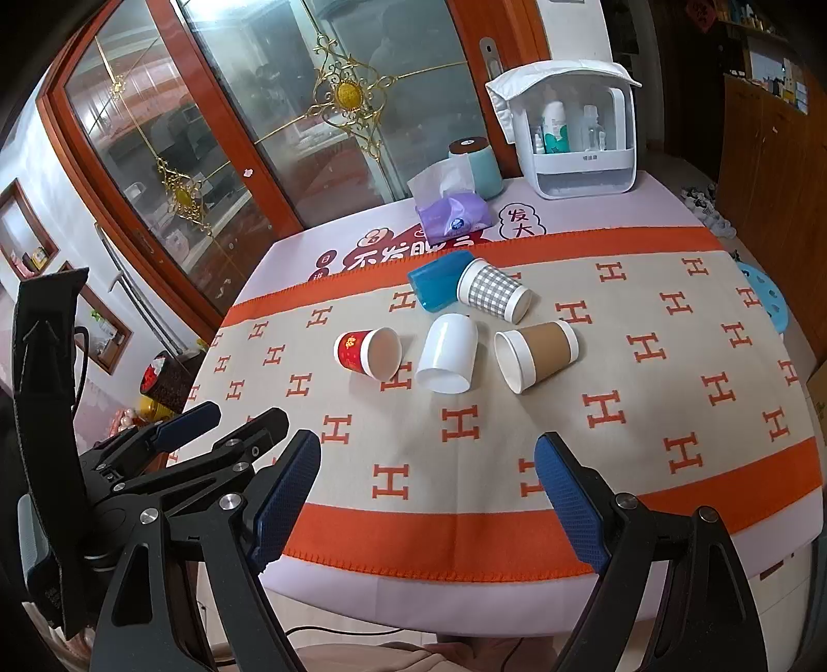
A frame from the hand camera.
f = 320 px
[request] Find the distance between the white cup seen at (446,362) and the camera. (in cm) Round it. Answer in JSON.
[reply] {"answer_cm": 37}
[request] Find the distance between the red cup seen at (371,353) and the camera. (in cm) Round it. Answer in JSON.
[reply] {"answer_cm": 41}
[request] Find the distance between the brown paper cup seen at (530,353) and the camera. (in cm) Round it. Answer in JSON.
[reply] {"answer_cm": 34}
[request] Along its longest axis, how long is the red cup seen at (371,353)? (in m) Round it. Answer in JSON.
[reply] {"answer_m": 0.10}
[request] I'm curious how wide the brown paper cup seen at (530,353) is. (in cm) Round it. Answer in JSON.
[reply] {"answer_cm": 6}
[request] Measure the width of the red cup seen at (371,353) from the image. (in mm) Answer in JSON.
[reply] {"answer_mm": 61}
